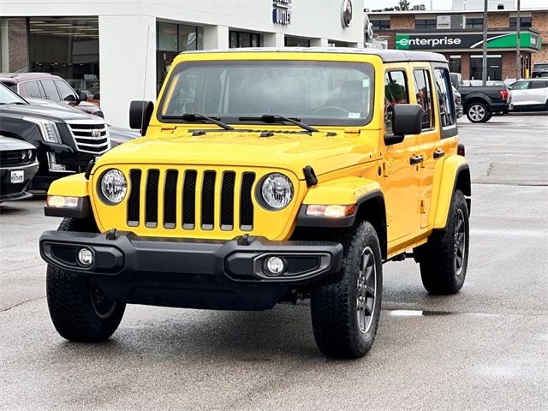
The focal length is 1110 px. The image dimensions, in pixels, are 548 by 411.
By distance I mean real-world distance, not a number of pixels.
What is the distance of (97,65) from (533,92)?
85.2 feet

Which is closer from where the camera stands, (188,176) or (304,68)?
(188,176)

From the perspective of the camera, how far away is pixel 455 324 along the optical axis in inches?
312

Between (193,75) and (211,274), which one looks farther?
(193,75)

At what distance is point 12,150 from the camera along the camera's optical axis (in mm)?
14234

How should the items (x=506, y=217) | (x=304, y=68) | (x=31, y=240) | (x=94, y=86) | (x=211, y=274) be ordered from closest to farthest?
1. (x=211, y=274)
2. (x=304, y=68)
3. (x=31, y=240)
4. (x=506, y=217)
5. (x=94, y=86)

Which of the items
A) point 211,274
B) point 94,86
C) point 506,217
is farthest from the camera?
point 94,86

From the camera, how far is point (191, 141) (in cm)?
695

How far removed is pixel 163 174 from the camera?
6.47 m

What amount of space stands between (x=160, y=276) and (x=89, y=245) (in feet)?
1.51

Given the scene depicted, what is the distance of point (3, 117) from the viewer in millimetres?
16469

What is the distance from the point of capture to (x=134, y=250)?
248 inches

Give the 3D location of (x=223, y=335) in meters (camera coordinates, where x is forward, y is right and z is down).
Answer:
(7.47, -0.34, 0.87)

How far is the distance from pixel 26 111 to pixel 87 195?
10.5 meters

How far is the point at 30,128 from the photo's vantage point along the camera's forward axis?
1641 centimetres

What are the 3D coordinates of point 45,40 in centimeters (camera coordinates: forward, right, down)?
(3281, -672, -485)

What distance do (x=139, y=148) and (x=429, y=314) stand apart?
2.74 metres

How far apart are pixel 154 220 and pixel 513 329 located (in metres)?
2.78

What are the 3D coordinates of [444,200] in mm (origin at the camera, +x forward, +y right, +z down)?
(8664, 1328, -37)

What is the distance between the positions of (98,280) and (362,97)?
2.31 metres

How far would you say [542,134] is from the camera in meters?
35.8

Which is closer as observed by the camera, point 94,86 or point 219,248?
point 219,248

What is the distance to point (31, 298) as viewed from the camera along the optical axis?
29.0 feet
